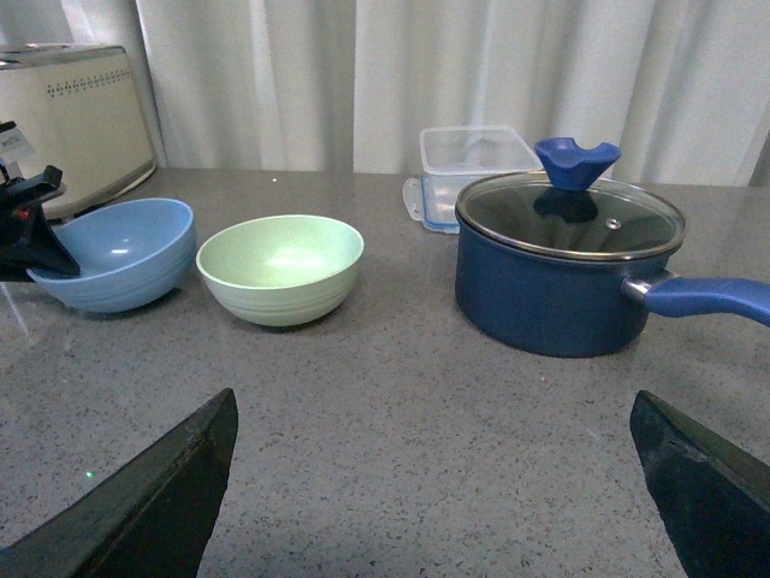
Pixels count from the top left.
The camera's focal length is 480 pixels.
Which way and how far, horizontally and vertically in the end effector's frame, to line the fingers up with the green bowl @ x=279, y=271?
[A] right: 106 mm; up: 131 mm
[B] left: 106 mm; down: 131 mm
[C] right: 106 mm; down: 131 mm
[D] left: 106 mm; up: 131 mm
B
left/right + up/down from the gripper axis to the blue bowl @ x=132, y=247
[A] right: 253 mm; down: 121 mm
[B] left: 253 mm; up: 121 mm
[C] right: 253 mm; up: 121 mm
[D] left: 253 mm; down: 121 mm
D
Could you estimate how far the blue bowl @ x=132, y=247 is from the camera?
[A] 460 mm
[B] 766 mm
A
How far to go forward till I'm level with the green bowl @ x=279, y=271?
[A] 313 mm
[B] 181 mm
A
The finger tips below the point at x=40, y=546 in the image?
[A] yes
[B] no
B
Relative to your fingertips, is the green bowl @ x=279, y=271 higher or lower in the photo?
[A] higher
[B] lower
A
